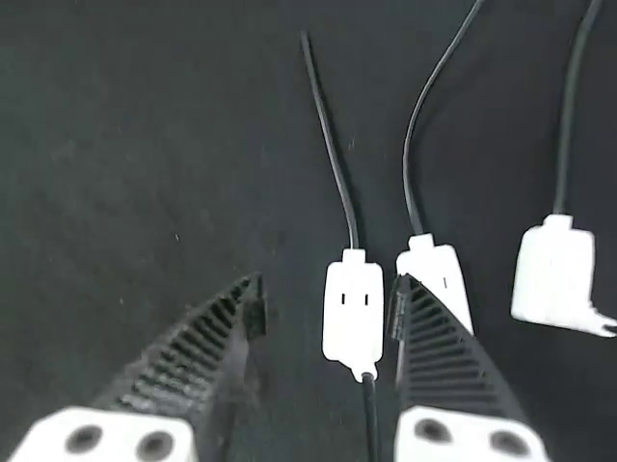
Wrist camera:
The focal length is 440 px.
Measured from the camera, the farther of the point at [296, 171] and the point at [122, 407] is the point at [296, 171].
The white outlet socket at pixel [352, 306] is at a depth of 21.3 cm.
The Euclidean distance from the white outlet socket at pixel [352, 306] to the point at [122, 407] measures 14.3 cm.
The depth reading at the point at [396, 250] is 23.9 cm.
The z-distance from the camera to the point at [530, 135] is 24.2 cm.
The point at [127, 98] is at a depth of 25.4 cm.
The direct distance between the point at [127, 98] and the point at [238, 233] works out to 10.2 cm.
